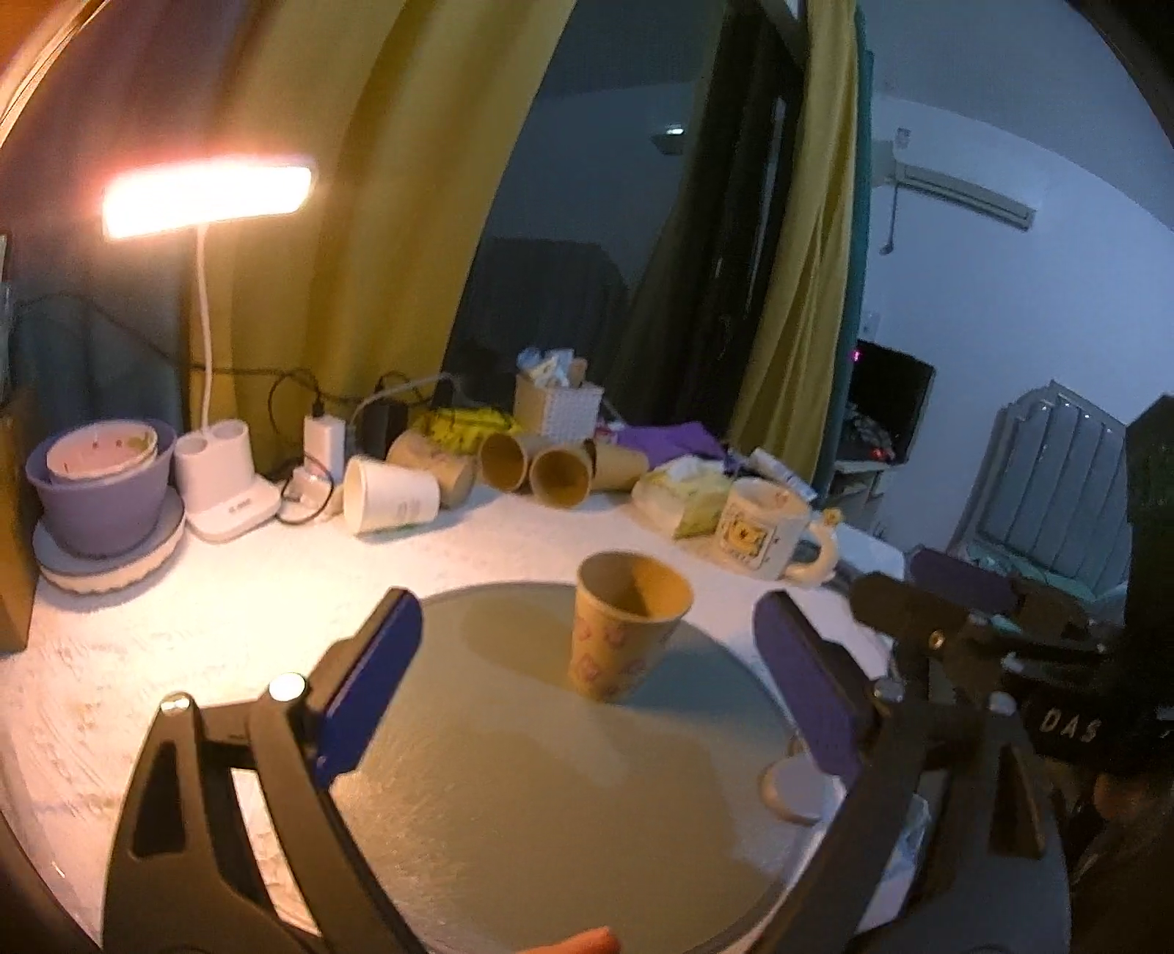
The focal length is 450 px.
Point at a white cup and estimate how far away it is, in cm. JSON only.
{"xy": [381, 494], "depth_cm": 38.8}
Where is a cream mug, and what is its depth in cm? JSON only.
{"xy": [764, 521], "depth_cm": 45.9}
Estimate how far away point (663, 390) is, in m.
1.283
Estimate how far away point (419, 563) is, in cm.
39.0
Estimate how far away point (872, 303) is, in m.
1.943
